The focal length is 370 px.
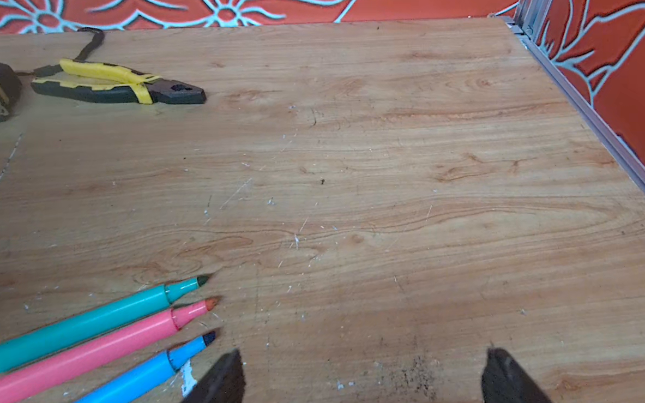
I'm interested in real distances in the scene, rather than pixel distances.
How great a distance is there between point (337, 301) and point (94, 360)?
0.481 ft

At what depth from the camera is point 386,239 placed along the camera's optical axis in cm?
28.8

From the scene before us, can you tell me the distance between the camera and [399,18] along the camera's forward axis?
53.1 centimetres

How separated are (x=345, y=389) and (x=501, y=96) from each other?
325mm

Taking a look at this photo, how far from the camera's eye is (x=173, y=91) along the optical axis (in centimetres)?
38.5

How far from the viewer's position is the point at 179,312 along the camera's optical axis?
253 millimetres

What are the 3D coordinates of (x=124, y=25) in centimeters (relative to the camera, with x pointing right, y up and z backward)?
(-27.6, 23.4, -52.8)

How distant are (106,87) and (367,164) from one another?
0.276 meters

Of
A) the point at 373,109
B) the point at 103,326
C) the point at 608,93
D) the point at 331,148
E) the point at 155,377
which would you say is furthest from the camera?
the point at 608,93

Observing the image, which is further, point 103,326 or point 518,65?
point 518,65

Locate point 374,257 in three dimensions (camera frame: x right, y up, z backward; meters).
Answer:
(0.040, -0.038, -0.280)

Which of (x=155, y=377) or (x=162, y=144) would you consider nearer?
(x=155, y=377)

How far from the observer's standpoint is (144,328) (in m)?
0.249

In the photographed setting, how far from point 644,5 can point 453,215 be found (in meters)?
0.328

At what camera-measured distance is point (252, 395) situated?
233mm

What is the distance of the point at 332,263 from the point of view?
0.279 m

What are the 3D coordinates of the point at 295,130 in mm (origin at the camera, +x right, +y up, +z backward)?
(-26, 68, -367)

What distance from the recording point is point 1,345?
0.811 ft

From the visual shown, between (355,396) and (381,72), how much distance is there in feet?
1.059

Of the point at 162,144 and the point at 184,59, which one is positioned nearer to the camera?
the point at 162,144

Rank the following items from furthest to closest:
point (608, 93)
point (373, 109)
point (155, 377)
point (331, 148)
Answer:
1. point (608, 93)
2. point (373, 109)
3. point (331, 148)
4. point (155, 377)

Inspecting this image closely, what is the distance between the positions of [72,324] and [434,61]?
0.414 m

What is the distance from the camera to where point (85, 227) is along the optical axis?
31.0 centimetres
